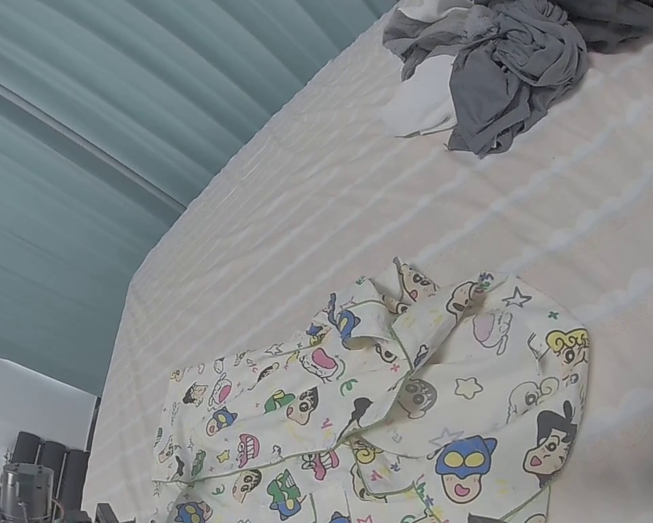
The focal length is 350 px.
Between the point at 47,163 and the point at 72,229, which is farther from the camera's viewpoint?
the point at 72,229

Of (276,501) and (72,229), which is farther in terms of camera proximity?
(72,229)

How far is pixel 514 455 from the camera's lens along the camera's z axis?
0.192 metres

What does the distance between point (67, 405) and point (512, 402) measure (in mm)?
2739

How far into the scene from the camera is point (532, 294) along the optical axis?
277 mm

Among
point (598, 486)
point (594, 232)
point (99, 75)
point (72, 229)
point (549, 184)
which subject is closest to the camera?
point (598, 486)

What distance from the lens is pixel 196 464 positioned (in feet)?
1.428

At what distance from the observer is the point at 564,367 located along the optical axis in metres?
0.228

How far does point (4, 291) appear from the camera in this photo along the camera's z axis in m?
1.556

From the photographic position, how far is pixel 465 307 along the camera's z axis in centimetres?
29.2

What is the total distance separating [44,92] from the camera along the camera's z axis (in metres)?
1.168

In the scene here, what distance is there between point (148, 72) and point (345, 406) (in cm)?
150.0

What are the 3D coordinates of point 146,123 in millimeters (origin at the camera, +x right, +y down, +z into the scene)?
(-734, -613, 1381)

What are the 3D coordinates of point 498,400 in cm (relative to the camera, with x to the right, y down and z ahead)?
(13.9, 10.3, 24.9)

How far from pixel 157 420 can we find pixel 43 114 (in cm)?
142.5

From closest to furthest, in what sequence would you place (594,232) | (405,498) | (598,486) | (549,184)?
(598,486) < (405,498) < (594,232) < (549,184)

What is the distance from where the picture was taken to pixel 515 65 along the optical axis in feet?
1.194

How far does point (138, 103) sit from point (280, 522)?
5.161ft

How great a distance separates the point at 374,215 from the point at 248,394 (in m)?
0.303

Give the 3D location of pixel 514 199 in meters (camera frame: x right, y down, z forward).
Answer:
(0.195, -0.071, 0.356)

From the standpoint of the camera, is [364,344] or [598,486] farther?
[364,344]

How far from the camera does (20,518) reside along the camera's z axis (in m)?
0.209

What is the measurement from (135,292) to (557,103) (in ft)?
4.499
